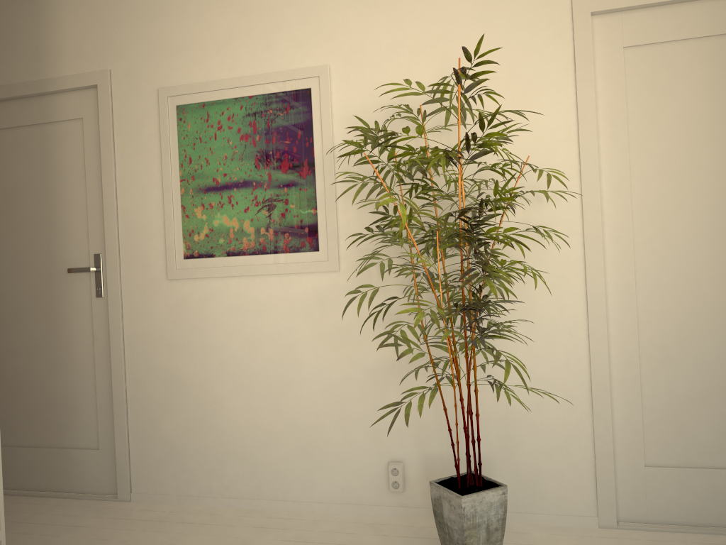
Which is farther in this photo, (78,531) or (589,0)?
(78,531)

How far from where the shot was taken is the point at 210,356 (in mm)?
2839

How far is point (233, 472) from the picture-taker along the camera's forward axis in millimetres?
2815

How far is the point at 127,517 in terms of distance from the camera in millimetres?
2758

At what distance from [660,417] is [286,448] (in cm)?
152

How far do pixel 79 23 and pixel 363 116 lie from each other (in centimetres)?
150

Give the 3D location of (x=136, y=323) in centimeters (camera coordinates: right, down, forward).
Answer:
(-106, 26, 294)

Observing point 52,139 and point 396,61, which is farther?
point 52,139

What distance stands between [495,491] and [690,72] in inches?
66.6

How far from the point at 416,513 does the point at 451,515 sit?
1.61 feet

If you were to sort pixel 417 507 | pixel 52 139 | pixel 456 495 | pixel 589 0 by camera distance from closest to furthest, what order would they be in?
1. pixel 456 495
2. pixel 589 0
3. pixel 417 507
4. pixel 52 139

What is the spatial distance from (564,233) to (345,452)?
1.28 metres

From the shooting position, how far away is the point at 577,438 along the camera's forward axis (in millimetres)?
2431

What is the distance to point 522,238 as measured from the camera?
8.13 ft

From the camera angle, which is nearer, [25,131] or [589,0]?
[589,0]

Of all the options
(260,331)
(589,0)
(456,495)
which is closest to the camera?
(456,495)

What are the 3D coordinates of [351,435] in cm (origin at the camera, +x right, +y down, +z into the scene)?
(-5, 71, 267)

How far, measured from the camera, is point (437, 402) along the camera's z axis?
257 cm

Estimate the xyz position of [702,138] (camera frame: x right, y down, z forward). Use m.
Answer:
(1.26, -0.48, 2.34)

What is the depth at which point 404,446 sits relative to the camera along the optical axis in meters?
2.61

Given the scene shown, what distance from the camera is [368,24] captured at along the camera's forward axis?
8.63 feet

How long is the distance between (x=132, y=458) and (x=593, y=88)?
257cm

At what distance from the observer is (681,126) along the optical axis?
2.36m
